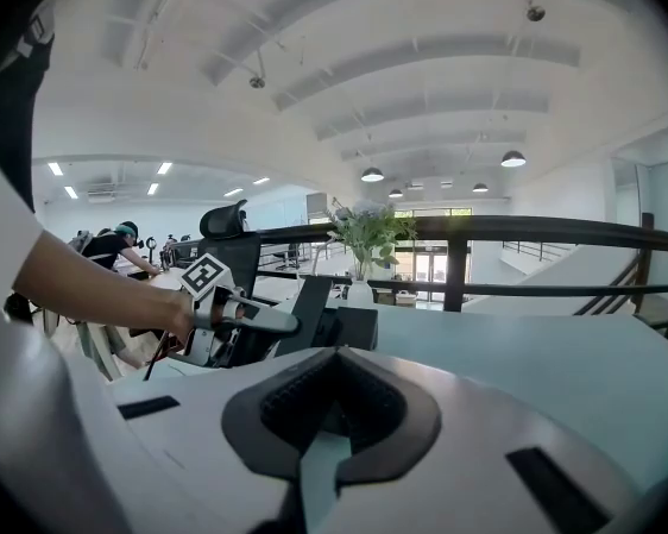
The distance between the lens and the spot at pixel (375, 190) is 626 cm.
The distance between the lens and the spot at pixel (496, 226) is 40 cm.
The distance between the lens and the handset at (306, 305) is 27 cm.
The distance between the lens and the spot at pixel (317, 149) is 432 cm.
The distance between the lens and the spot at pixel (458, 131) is 316 cm.
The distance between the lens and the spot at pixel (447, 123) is 298 cm.
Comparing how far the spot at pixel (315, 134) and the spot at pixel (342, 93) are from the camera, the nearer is the spot at pixel (342, 93).
